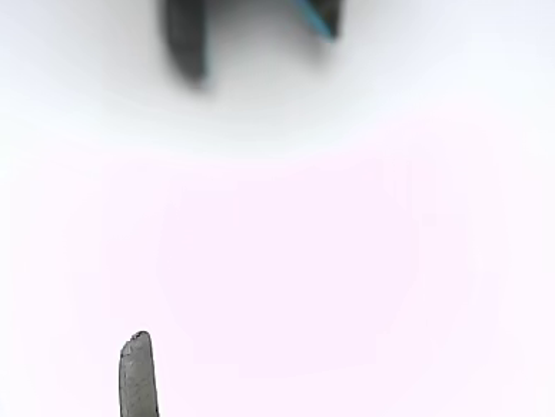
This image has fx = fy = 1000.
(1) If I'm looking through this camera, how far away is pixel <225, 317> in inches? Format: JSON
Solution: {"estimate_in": 15.1}
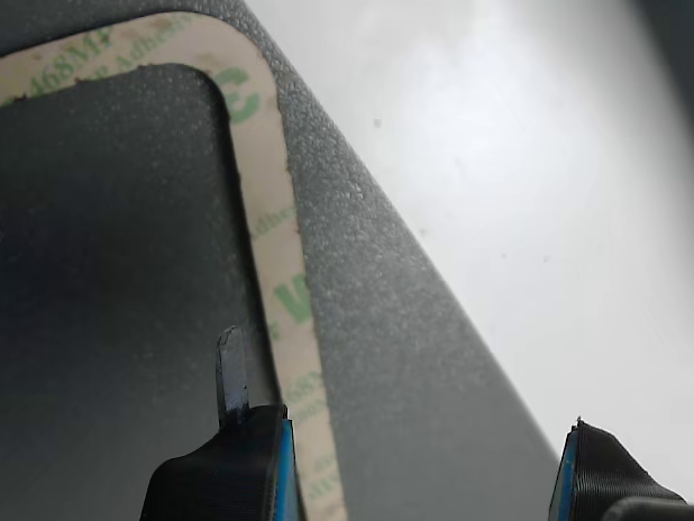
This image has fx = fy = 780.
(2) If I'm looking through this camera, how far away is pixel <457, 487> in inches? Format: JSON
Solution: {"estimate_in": 9.0}
